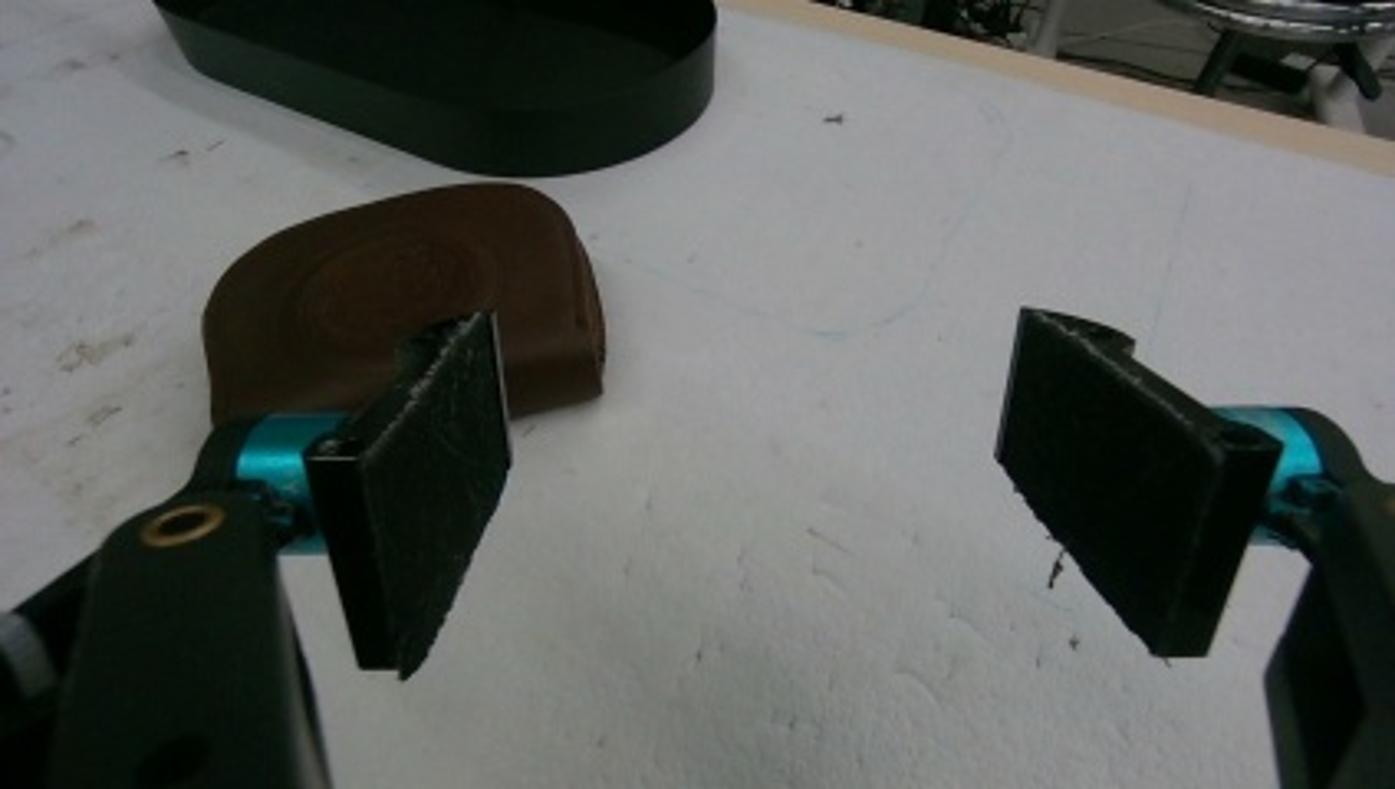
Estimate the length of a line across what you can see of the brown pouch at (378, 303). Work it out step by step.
Physical size: about 10.7 cm
Endpoints: (207, 307), (596, 298)
Size in the image = sqrt((596 - 207)^2 + (307 - 298)^2) = 389 px
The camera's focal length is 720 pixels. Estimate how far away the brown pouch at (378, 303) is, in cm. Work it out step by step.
Distance = focal length * physical size / size in the image = 720 * 10.7 / 389 = 19.8 cm
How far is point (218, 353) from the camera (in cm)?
18.7
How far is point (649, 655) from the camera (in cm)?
16.2
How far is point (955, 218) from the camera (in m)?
0.265
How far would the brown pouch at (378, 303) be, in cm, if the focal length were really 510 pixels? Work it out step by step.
Distance = focal length * physical size / size in the image = 510 * 10.7 / 389 = 14.0 cm
